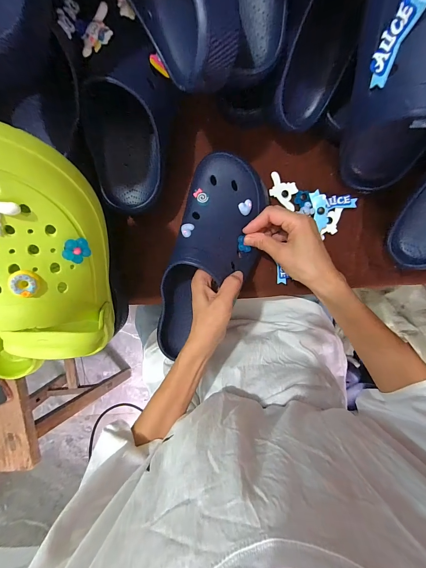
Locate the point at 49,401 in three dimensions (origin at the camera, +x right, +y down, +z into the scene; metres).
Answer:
(-0.732, 0.524, 1.189)

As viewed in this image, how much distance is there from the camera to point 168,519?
0.203m

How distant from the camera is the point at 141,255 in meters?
0.442

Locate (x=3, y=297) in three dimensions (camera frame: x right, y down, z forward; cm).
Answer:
(-18.7, 1.2, 23.7)

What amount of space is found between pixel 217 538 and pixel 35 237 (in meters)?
0.266

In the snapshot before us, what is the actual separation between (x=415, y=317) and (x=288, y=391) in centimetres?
89.6

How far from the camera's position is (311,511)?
18.4cm

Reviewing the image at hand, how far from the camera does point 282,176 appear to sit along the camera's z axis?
0.404 metres

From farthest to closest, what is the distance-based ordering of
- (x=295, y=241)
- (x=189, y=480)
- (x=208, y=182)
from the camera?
(x=208, y=182) → (x=295, y=241) → (x=189, y=480)

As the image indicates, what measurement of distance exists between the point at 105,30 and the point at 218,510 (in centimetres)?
45.4

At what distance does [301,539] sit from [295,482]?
1.74 inches

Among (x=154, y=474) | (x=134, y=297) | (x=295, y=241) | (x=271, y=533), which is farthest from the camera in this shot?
(x=134, y=297)

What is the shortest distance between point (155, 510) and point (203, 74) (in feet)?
1.243

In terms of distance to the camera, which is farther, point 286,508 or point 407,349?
point 407,349

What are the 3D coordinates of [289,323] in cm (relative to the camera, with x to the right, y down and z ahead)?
(15.1, 7.7, 52.4)

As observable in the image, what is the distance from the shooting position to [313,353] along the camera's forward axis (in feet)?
1.637

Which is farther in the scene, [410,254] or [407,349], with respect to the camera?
[410,254]

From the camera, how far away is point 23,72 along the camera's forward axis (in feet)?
0.872

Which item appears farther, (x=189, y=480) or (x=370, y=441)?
(x=370, y=441)

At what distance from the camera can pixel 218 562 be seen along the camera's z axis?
0.162m

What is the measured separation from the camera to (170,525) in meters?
0.198

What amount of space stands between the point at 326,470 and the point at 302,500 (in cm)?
4.3

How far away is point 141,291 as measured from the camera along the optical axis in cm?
45.1
